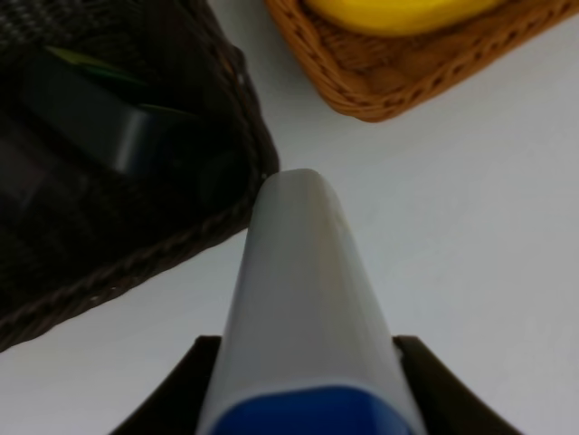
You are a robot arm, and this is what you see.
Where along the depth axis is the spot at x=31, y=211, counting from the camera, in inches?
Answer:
Approximately 13.2 in
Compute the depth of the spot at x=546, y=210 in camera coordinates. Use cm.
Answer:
Approximately 37.7 cm
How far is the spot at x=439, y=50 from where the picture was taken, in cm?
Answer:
Approximately 30.7 cm
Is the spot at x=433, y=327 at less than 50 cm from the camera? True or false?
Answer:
True
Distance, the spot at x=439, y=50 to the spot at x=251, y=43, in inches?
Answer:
Approximately 4.8 in
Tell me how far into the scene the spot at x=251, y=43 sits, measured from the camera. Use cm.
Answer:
Approximately 36.0 cm
